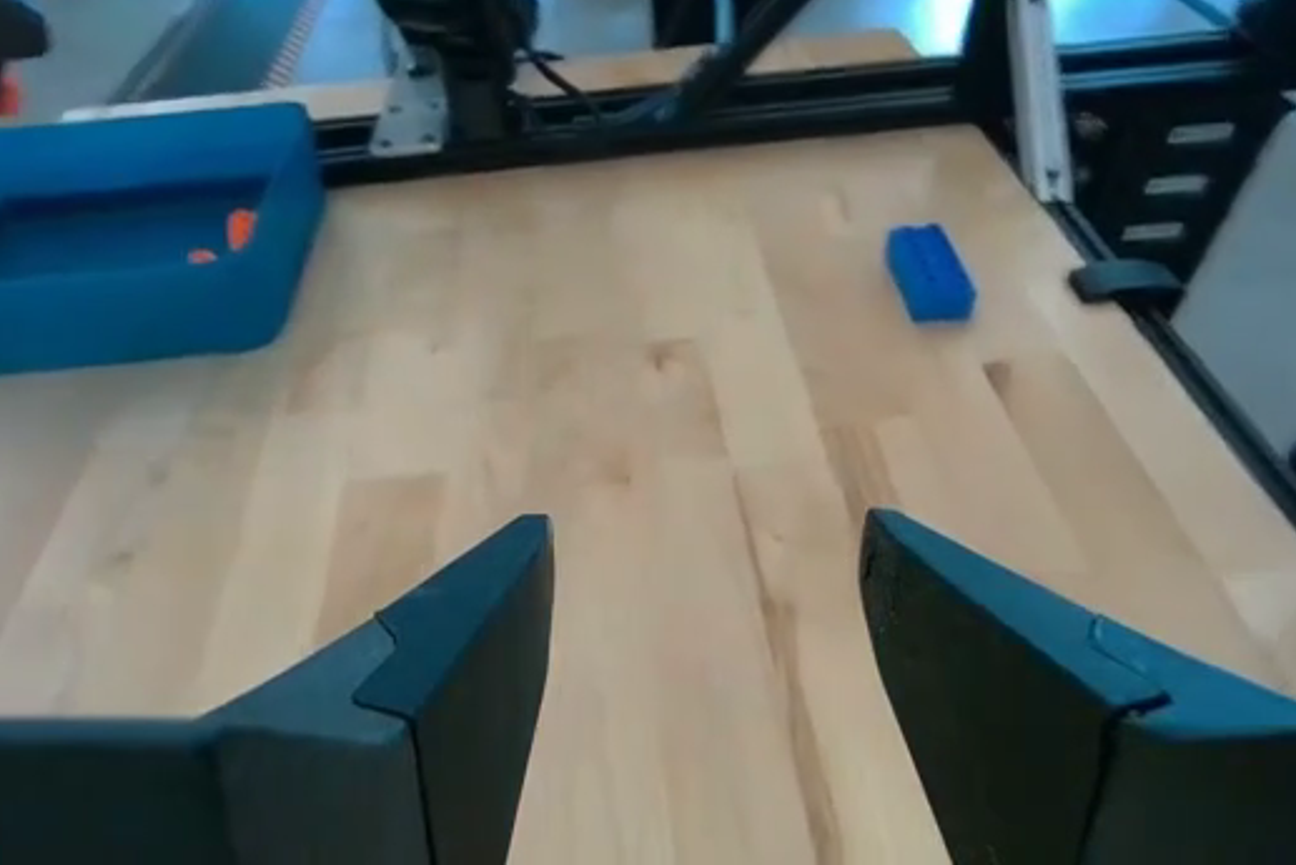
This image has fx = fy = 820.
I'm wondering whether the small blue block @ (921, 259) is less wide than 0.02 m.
no

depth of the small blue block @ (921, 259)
45.5 cm

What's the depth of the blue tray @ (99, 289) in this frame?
42.0 cm

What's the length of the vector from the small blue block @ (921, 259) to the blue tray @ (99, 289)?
44.3 cm

